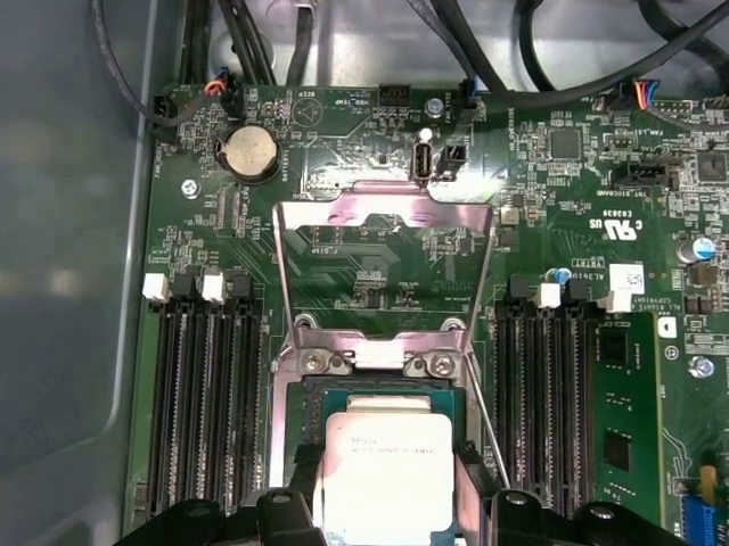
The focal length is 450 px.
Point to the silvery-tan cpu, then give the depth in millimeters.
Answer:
(387, 456), 148 millimeters

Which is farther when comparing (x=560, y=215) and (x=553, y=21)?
(x=553, y=21)

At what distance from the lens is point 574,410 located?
161mm

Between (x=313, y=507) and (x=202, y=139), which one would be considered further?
(x=202, y=139)

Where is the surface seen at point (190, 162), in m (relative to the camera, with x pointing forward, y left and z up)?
(0.177, 0.067, 0.045)

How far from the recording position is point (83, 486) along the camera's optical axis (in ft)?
0.469

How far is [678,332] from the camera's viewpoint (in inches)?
6.62

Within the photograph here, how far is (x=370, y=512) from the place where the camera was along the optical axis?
0.483 ft

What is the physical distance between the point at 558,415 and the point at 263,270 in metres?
0.120

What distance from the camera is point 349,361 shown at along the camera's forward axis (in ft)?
0.533

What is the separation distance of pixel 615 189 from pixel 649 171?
1.3 cm

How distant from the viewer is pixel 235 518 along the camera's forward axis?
10.3cm

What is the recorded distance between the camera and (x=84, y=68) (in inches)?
5.43

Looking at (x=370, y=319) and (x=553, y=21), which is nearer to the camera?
(x=370, y=319)

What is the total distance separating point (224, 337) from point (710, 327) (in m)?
0.181

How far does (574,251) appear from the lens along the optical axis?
0.564 ft

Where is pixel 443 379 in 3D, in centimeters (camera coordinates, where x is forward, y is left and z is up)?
(16.2, -2.9, -3.6)

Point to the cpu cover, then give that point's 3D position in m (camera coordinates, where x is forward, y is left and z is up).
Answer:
[291,274], at (0.171, 0.027, 0.001)

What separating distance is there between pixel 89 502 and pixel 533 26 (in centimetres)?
25.3
